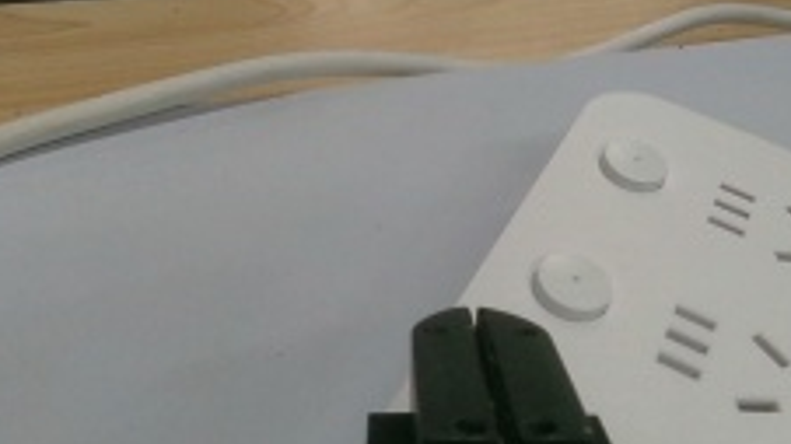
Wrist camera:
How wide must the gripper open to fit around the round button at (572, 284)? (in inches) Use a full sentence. Side to side, the width of the round button at (572, 284) is about 0.6 inches.
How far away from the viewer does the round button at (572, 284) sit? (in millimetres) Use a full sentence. The camera is separated from the round button at (572, 284) by 137 millimetres.
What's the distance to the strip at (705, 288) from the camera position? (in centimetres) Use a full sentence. In this image, the depth of the strip at (705, 288) is roughly 14.3 centimetres.
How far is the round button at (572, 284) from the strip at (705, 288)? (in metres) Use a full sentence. In the real scene, the round button at (572, 284) and the strip at (705, 288) are separated by 0.028 metres, point to point.
